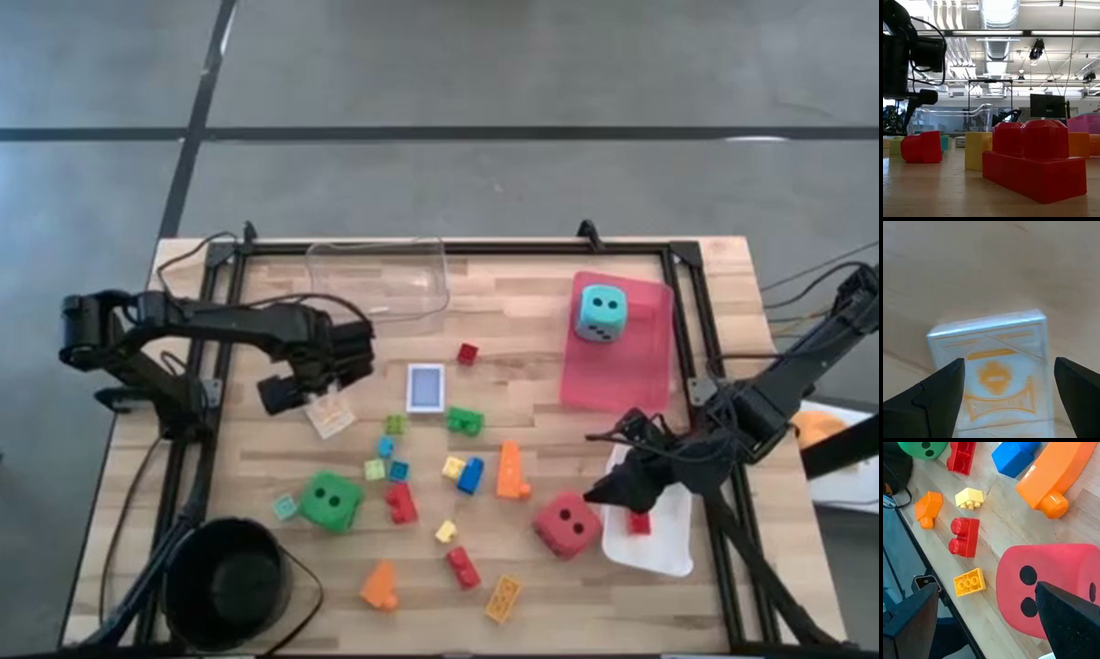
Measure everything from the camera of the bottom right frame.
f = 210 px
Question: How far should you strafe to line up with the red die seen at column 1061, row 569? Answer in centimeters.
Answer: Close to 5.9 cm right.

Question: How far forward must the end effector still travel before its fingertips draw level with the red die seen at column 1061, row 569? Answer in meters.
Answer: 0.056 m from the fingertips.

